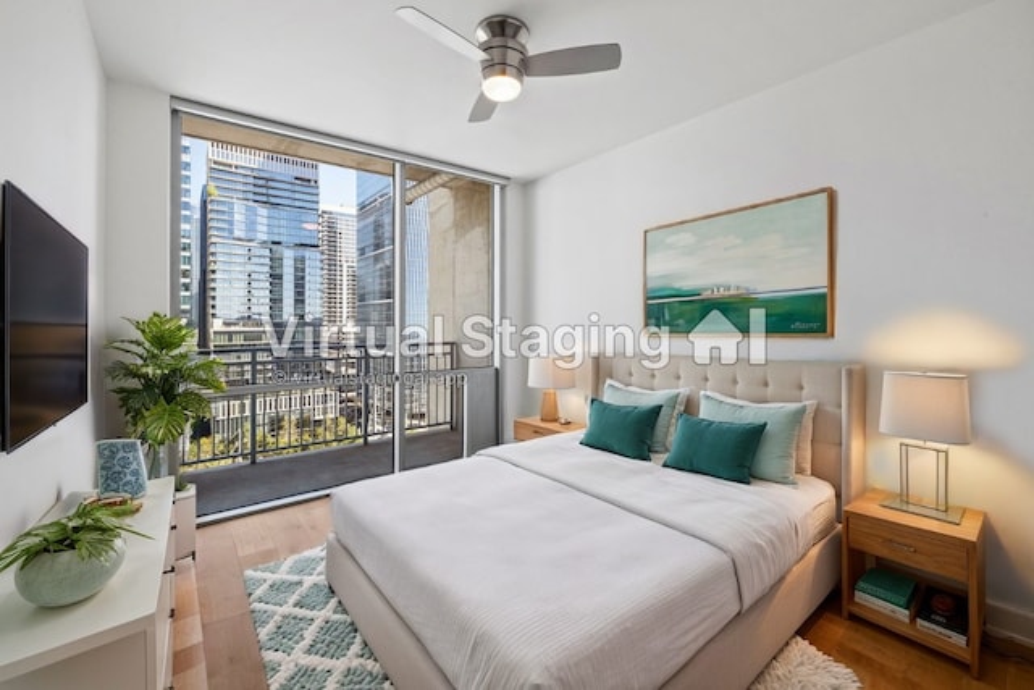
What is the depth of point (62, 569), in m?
1.185
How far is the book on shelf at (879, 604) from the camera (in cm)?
209.8
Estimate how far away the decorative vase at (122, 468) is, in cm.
201.6
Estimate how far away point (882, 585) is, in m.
2.141
